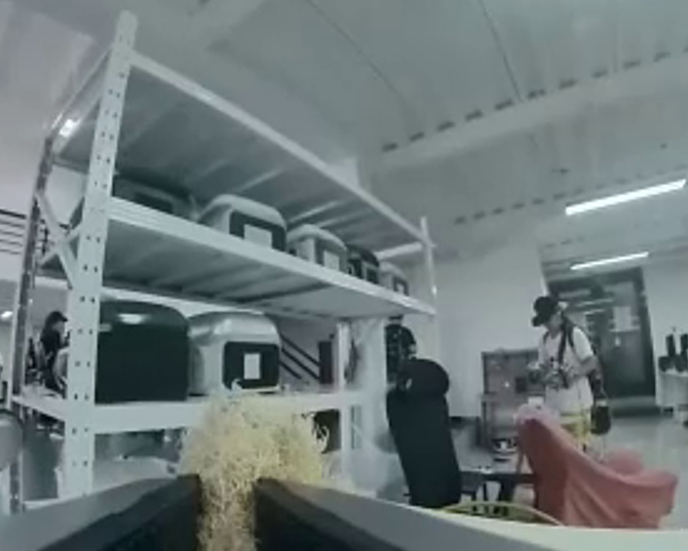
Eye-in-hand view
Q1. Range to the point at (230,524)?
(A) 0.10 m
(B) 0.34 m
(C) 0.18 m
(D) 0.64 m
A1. A

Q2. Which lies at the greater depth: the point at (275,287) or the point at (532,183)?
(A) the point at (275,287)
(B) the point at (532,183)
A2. B

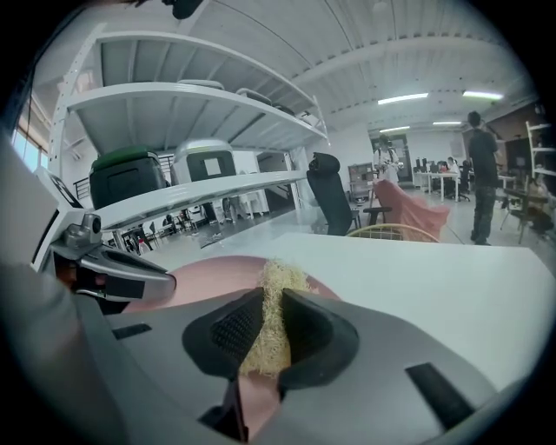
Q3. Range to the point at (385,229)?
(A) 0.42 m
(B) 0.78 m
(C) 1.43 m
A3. A

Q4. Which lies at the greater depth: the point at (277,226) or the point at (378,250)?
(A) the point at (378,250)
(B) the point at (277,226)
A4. B

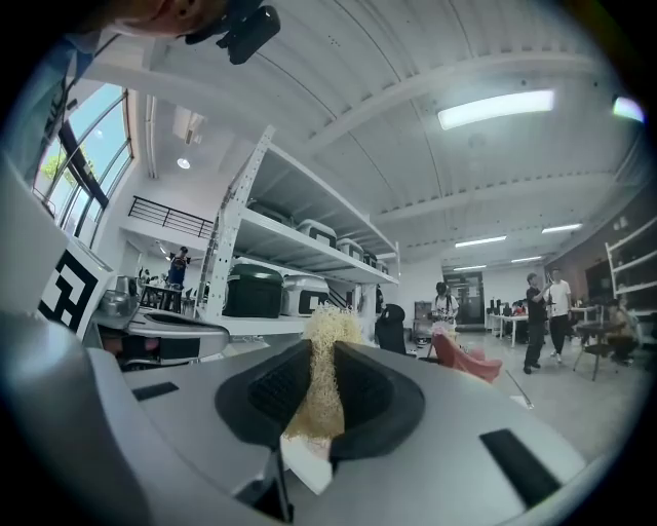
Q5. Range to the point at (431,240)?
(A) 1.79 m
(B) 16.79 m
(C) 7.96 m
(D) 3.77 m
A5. D

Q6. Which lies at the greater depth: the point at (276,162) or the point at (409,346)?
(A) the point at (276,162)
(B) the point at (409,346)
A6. B

